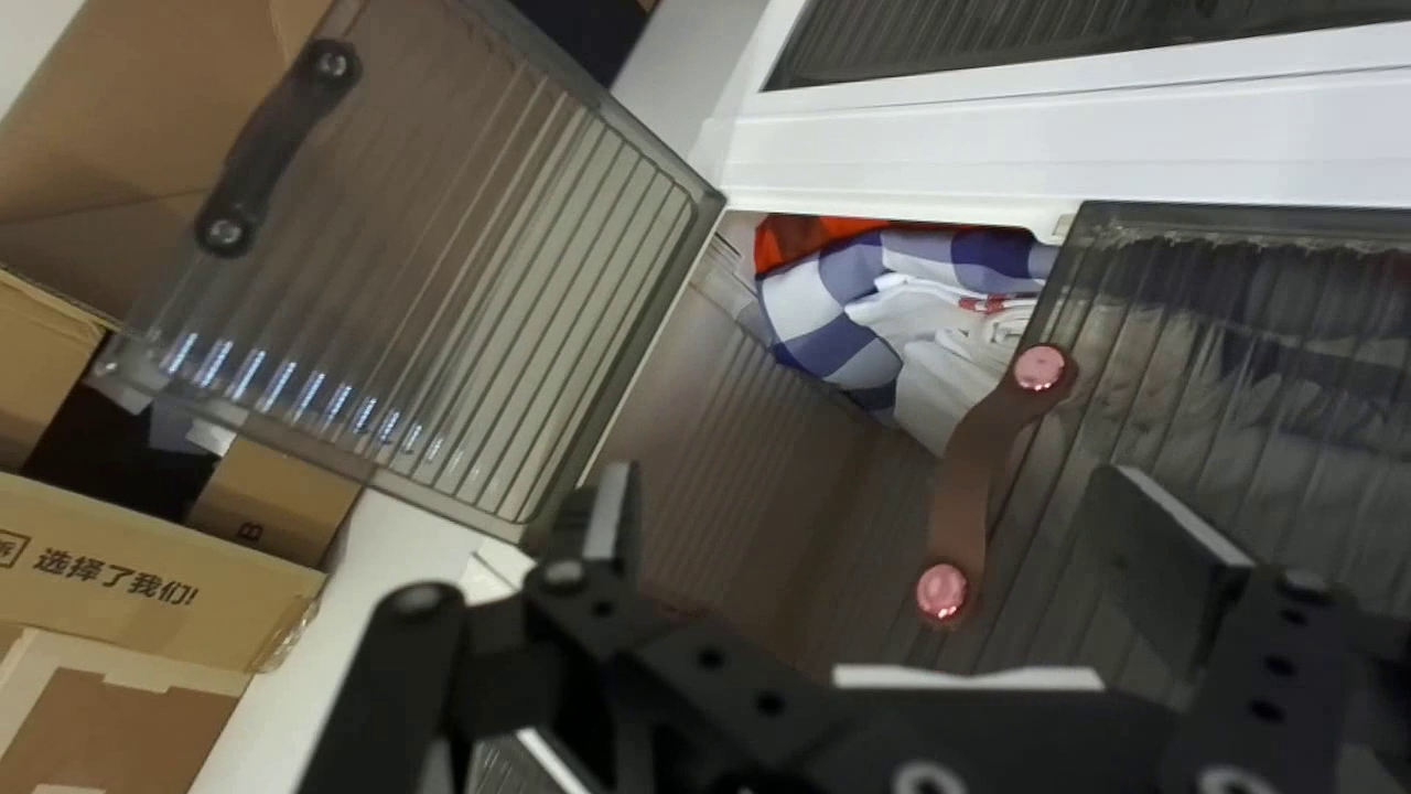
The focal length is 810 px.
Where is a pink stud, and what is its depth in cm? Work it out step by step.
Pixel: (943, 580)
Edge pixels: (935, 618), (946, 564)
Span in pixels = √((946 - 935)² + (618 - 564)²) = 55 px
Actual span ≈ 1.6 cm
Distance from the camera = focal length × actual span / span in pixels = 810 × 1.6 / 55 = 23.6 cm
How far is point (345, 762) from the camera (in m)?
0.083
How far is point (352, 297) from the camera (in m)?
0.332
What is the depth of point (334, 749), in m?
0.085
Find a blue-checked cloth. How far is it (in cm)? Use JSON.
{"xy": [987, 263], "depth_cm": 36.3}
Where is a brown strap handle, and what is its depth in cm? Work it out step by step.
Pixel: (1036, 384)
Edge pixels: (921, 612), (1041, 345)
Span in pixels = √((1041 - 921)² + (612 - 345)²) = 293 px
Actual span ≈ 9.2 cm
Distance from the camera = focal length × actual span / span in pixels = 810 × 9.2 / 293 = 25.4 cm
